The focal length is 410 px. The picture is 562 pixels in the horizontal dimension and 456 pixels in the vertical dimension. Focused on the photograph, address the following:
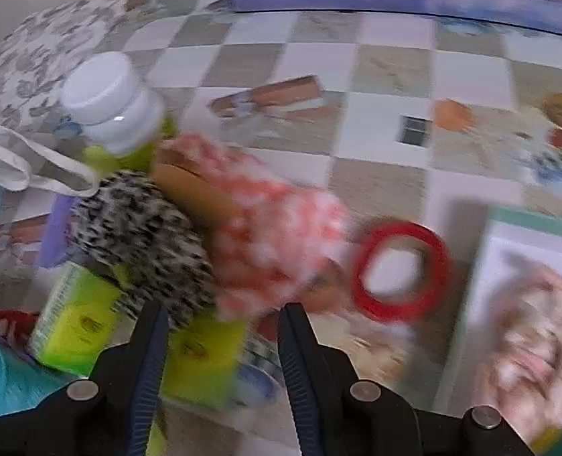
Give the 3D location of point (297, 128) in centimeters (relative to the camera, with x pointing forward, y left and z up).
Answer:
(29.8, -1.3, 7.3)

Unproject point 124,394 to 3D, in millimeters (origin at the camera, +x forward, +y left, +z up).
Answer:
(76, 31, -35)

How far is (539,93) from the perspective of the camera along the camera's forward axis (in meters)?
0.265

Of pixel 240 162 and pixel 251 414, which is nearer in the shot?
pixel 251 414

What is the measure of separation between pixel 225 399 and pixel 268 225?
93 mm

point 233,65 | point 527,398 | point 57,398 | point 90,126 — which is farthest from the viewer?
point 233,65

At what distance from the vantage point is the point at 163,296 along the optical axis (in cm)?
19.6

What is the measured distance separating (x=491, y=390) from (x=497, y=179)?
0.140 metres

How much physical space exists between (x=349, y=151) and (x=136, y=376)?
0.747ft

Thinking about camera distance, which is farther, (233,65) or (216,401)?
(233,65)

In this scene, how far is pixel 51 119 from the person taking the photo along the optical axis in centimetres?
38.0

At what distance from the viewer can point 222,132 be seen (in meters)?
0.312

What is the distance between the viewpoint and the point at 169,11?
43.5 centimetres

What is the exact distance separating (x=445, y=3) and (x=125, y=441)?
1.289ft

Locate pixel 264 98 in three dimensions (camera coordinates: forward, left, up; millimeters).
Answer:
(321, 11, 104)

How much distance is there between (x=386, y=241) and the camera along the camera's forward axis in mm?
240

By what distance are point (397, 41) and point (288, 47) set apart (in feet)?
0.324

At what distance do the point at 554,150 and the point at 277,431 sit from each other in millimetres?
255

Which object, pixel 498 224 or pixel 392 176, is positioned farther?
pixel 392 176

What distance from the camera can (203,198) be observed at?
206mm

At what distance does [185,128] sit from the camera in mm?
323

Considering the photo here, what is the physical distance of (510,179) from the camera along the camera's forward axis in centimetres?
24.1

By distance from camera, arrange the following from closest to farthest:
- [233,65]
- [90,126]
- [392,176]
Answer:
[90,126] < [392,176] < [233,65]
